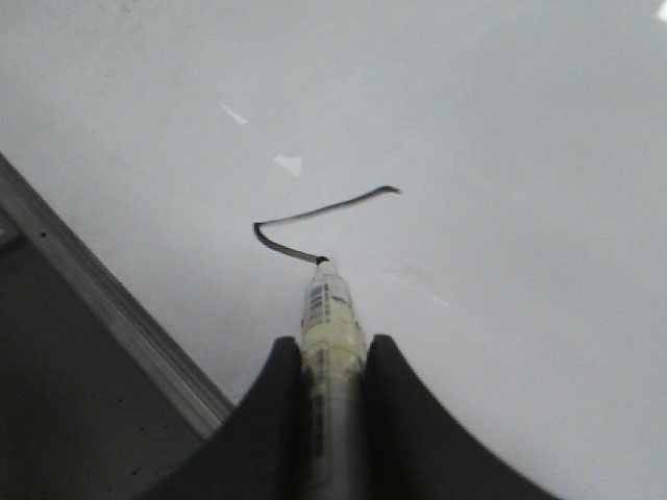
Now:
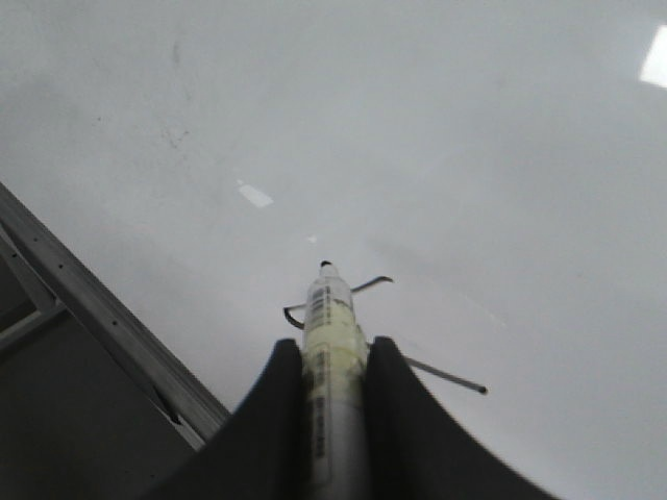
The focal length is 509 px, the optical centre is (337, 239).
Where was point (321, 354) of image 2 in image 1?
moved
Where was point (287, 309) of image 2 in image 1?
[257, 225]
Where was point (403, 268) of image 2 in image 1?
[415, 178]
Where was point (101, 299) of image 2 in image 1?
[29, 204]
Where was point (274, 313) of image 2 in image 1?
[243, 231]
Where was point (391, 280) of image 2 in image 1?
[396, 191]
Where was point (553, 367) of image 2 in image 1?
[608, 314]
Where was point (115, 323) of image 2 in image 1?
[44, 235]
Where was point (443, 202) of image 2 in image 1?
[476, 91]
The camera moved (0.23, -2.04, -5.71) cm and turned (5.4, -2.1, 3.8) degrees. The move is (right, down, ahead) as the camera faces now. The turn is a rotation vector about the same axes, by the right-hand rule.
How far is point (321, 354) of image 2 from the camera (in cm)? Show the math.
Match in image 1: it moved, so can't triangulate
Depth ≈ 10.5 cm
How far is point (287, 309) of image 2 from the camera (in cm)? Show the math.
Match in image 1: (257, 225)
Lens distortion: small
With the camera's turn undone = (257, 225) rotated by (-5.4, 2.1, -3.8) degrees = (277, 278)
Shift in y = 278 - 309 = -31 px
Pixels from centre = 278 - 239 = 39 px
Depth = (focal length * move down - pixels from centre * move ahead) / shift = (509 * (-2.04) - 39 * (-5.71)) / (-31) = (-1038.36 - (-222.69)) / (-31) = -815.67 / (-31) = 26.3 cm
